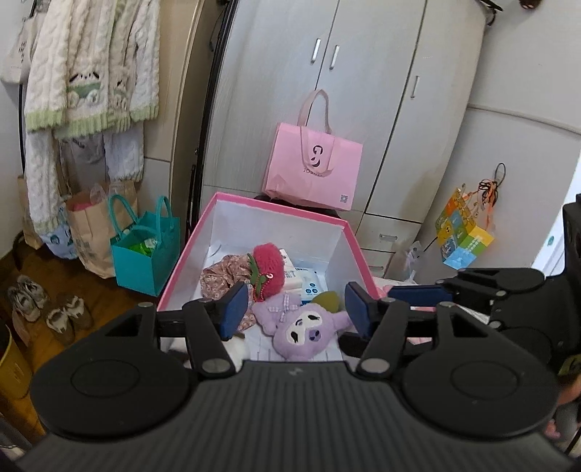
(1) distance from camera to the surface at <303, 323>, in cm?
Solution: 29.6
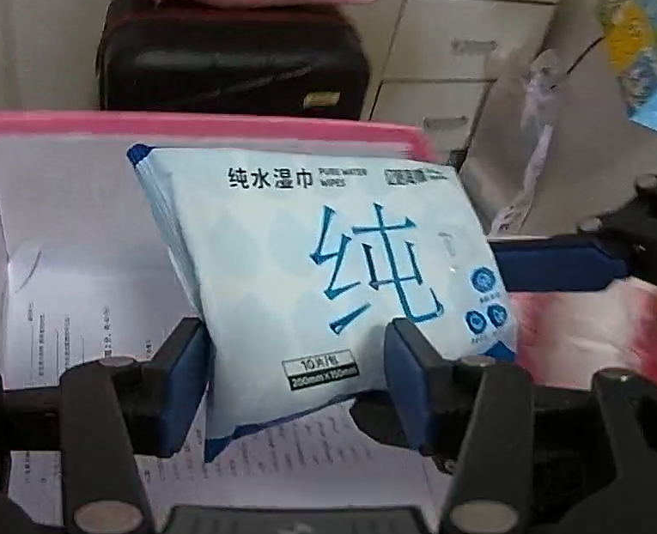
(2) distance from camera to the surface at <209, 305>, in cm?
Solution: 14.3
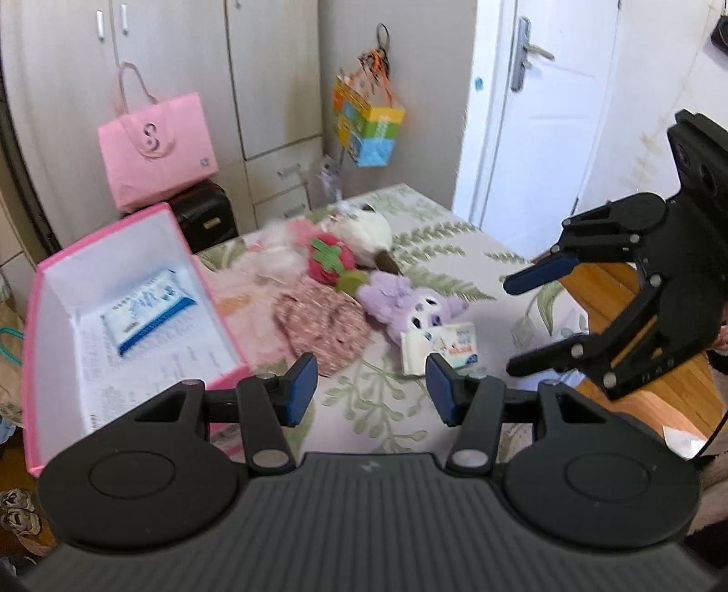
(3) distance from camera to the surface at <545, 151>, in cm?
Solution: 100.2
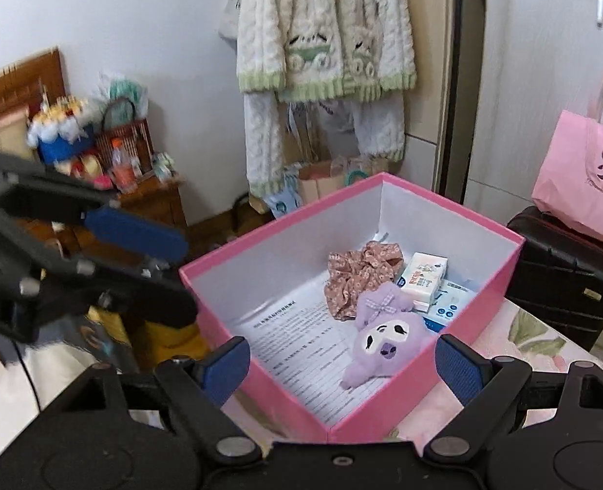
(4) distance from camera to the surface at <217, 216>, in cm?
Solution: 172.9
